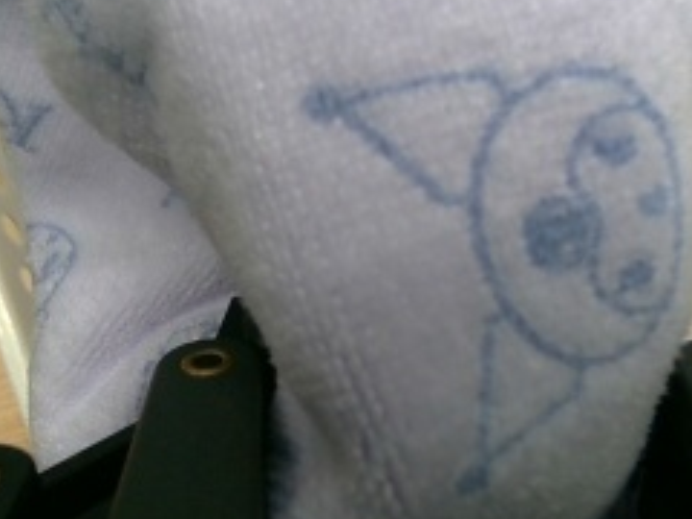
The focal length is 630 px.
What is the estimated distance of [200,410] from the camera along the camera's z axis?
0.230 ft

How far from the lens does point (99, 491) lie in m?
0.07

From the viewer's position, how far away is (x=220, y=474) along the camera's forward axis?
61mm

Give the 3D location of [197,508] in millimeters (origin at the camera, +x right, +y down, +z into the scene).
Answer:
(-13, 23, 57)

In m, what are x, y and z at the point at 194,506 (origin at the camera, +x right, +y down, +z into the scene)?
(-0.014, 0.022, 0.057)

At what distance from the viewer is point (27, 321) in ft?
0.51

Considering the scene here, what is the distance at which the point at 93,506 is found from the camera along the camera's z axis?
0.07m

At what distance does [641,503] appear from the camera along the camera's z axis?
3.08 inches

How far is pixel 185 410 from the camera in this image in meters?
0.07

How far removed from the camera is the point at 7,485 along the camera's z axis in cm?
6.4

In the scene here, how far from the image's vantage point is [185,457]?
63mm
